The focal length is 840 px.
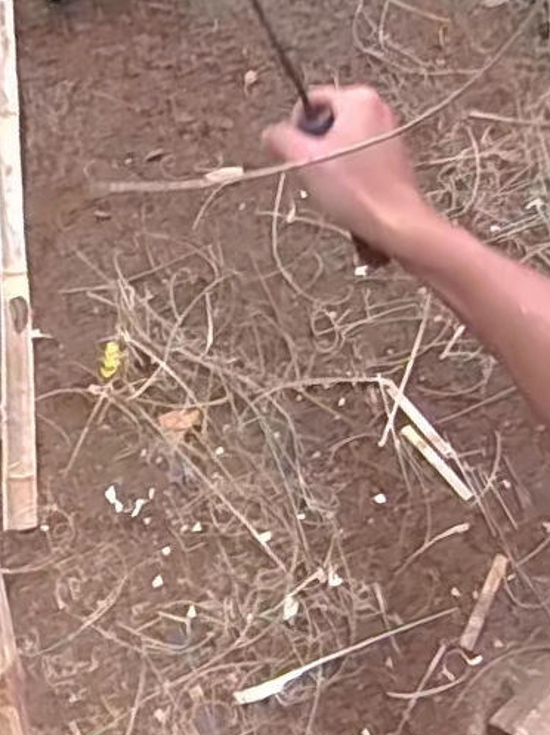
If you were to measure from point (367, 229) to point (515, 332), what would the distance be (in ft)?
0.38

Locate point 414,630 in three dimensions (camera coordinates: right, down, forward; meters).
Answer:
(0.258, 0.489, 1.526)

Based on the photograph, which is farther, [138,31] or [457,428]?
[138,31]

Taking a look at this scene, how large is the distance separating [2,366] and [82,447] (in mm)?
284

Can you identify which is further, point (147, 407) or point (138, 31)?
point (138, 31)

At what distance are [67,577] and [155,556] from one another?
177 mm

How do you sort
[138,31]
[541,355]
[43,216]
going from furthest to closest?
[138,31] > [43,216] > [541,355]

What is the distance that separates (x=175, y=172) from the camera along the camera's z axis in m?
2.17

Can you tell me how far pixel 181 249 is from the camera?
6.636 feet

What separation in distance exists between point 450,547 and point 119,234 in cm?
107.9

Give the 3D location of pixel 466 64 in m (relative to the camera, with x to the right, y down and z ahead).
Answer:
(0.543, -0.857, 2.450)

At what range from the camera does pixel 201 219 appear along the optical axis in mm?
2082

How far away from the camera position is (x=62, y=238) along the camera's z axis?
2062mm

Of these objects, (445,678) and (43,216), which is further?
(43,216)

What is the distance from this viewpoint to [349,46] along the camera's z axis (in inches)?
95.98

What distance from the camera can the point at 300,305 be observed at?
1.93 metres

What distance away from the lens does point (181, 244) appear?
6.669 ft

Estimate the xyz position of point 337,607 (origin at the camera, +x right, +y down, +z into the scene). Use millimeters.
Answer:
(117, 450, 1546)

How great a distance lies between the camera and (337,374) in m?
1.83

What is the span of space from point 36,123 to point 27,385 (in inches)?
32.24

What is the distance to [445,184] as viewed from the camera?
209.9 cm

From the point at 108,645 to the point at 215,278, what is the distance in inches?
33.47

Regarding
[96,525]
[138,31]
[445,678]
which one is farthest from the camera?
[138,31]
